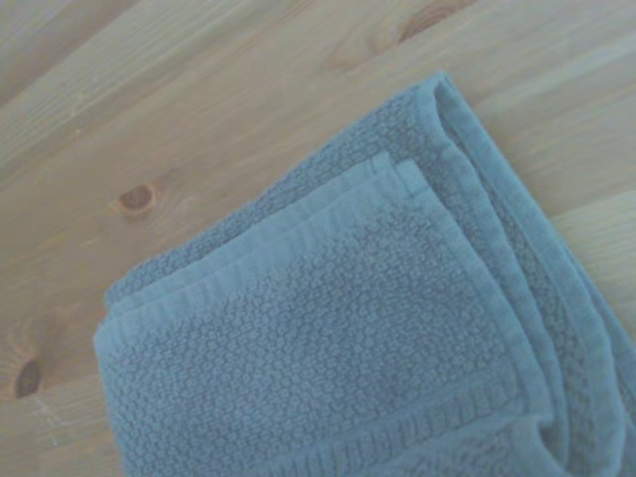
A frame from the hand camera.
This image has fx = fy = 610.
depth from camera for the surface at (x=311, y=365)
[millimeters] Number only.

237

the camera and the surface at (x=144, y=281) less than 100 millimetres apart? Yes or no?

no

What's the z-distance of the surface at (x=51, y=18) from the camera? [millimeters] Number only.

395

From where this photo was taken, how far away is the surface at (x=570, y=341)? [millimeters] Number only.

202

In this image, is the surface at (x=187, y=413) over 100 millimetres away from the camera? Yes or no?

yes

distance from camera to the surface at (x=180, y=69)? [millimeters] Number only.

327

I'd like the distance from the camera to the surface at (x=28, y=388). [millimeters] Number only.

372

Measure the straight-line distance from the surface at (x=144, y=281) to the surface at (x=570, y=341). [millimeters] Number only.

181

